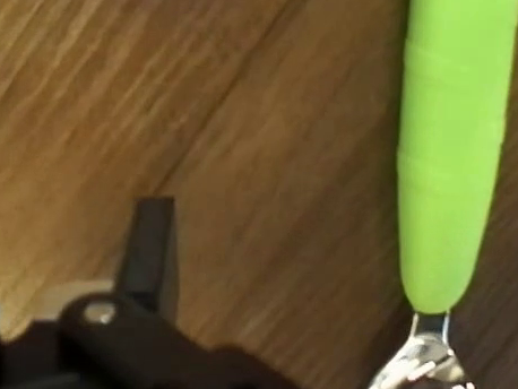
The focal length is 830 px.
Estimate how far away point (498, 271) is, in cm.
19.5
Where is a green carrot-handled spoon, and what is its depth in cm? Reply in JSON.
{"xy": [452, 126], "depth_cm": 16.9}
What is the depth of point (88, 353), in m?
0.106
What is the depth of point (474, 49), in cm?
16.4
